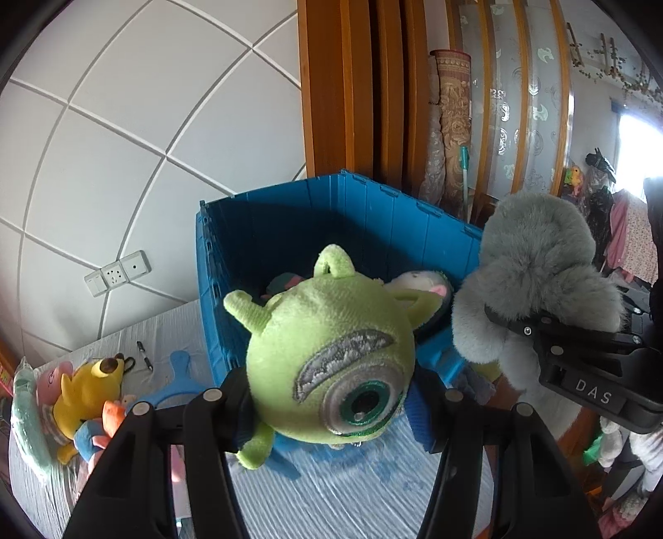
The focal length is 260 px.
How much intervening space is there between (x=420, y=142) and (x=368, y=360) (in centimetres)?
101.1

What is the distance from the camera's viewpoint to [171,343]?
57.5 cm

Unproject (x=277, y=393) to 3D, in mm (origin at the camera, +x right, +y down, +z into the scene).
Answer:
(-17, 35, 73)

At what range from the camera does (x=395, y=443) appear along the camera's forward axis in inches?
14.99

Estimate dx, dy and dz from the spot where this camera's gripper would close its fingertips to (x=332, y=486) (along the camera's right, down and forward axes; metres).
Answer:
(0.003, 0.308, 0.192)

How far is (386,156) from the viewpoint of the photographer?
802 mm

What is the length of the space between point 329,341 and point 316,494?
1.356 feet

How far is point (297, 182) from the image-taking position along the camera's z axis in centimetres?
63.4

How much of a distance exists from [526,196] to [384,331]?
5.04 inches

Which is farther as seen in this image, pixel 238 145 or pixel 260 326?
pixel 238 145

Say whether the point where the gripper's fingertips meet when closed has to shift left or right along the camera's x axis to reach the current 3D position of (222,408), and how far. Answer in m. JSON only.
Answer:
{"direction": "left", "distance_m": 0.035}

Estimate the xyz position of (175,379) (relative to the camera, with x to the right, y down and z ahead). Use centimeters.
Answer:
(-33.6, 21.4, 44.6)

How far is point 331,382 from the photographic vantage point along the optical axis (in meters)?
0.07

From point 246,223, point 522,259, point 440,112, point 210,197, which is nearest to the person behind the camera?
point 522,259

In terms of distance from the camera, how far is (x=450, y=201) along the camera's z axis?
3.582 ft

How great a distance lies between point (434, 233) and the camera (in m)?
0.44

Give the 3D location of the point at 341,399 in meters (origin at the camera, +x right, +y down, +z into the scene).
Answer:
(0.003, 0.036, 0.072)

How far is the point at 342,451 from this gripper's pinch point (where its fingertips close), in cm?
36.1

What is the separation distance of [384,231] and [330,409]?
532 millimetres

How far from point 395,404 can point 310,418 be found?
3.1 centimetres

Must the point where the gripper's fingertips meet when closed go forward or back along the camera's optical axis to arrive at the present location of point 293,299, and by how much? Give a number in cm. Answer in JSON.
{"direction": "back", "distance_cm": 5.0}

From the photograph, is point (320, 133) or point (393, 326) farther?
point (320, 133)

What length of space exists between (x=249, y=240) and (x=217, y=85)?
493mm

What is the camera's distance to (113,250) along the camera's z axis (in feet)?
1.93

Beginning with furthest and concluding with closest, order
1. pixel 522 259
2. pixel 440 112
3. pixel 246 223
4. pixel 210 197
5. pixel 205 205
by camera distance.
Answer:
1. pixel 440 112
2. pixel 210 197
3. pixel 246 223
4. pixel 205 205
5. pixel 522 259

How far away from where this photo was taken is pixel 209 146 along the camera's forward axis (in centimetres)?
61.9

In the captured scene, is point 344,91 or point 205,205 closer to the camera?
point 205,205
